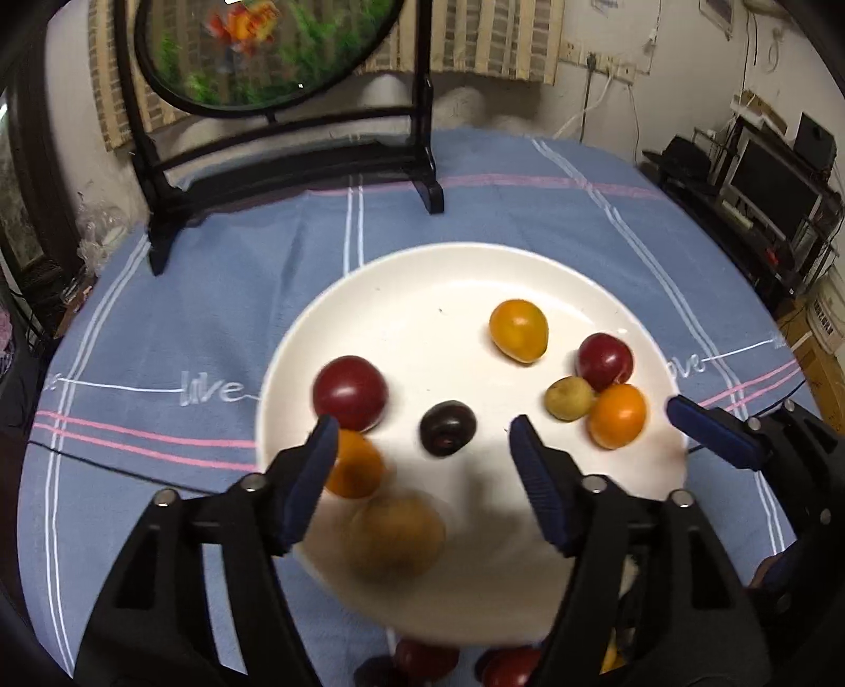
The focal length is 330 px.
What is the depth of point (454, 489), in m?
0.161
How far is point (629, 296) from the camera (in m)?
0.256
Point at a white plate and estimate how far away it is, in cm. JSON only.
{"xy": [422, 253], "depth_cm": 23.5}
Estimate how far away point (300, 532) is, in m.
0.070
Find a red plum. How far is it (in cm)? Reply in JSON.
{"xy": [349, 392], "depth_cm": 15.6}
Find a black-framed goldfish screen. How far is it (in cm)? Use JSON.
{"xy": [431, 195], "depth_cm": 33.1}
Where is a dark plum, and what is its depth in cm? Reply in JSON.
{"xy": [448, 428], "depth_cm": 16.0}
